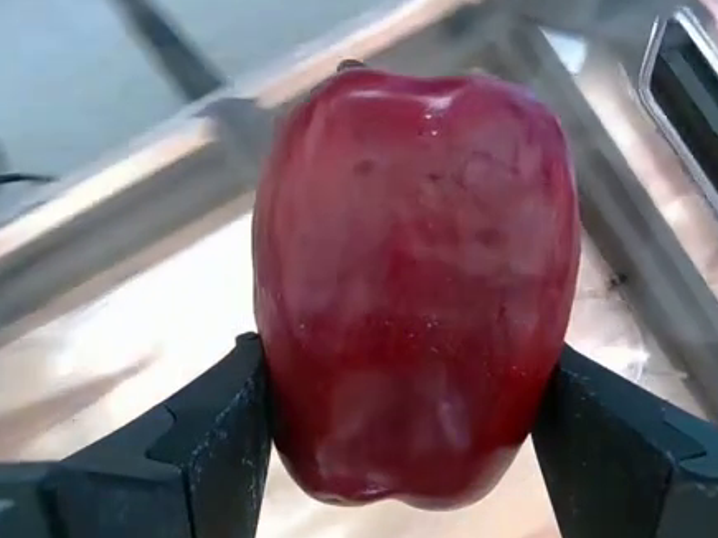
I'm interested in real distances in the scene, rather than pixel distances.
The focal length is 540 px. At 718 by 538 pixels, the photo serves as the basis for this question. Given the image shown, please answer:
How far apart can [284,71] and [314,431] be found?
171 mm

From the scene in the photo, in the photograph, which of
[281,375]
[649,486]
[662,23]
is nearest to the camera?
[649,486]

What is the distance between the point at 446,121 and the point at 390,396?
42mm

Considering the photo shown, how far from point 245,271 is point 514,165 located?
164 mm

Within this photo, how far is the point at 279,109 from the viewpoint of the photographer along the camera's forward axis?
0.22 metres

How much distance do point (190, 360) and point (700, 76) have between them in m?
0.23

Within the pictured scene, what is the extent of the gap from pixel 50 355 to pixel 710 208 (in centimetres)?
27.9

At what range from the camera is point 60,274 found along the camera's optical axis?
0.726 feet

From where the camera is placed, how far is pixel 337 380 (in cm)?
8.3

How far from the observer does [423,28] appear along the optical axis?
21.0cm

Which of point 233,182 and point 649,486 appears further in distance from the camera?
point 233,182

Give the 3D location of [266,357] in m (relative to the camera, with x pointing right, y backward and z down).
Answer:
(-0.016, -0.090, 0.015)

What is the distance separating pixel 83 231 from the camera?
8.57 inches

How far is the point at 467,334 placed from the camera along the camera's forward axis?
0.08 meters

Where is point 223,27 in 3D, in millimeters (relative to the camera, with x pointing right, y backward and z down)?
(-63, -243, -112)

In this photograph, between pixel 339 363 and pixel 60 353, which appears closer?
pixel 339 363

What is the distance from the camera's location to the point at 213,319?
22.3cm

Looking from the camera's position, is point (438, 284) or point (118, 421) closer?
point (438, 284)

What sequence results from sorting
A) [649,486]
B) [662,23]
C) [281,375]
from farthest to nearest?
[662,23]
[281,375]
[649,486]

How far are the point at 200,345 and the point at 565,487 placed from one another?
16.9 cm

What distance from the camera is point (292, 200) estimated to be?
0.08 m

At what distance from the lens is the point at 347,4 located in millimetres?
240

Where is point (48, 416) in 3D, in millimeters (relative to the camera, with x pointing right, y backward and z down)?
(-131, -219, 62)
